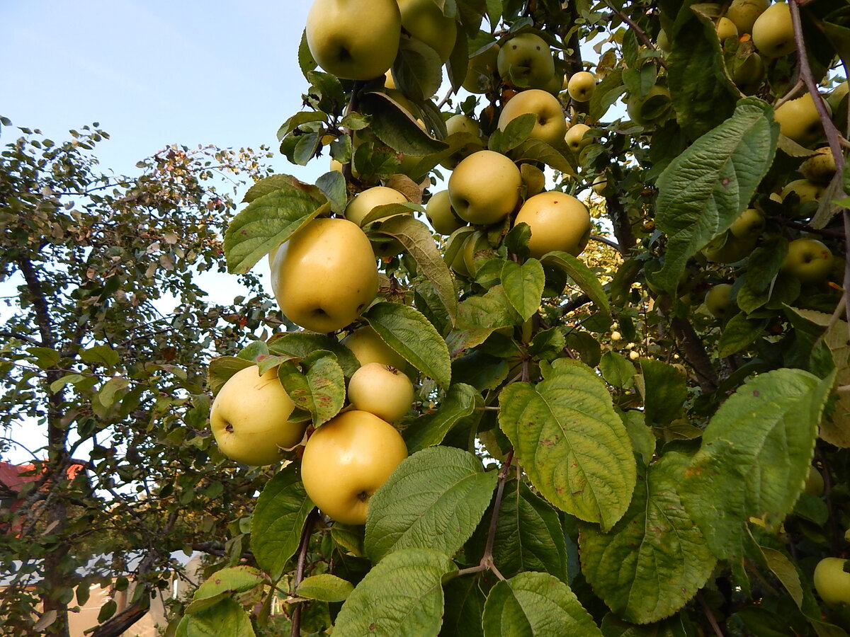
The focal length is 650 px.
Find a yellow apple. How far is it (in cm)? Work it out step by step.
Position in the image: (350, 463)
Edges: (321, 510), (377, 417)
Span in the image = √((377 - 321)² + (510 - 417)²) = 109 px
Real span ≈ 6.8 cm
Distance from the camera = focal length × real span / span in the image = 650 × 6.8 / 109 = 40.6 cm
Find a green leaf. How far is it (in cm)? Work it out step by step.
Position in the image: (712, 184)
Edges: (654, 277), (765, 105)
Span in the image = √((765 - 654)² + (277 - 105)²) = 205 px
Real span ≈ 11.5 cm
Distance from the camera = focal length × real span / span in the image = 650 × 11.5 / 205 = 36.5 cm
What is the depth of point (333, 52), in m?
0.480
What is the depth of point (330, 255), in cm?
42.1
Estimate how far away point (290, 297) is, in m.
0.426
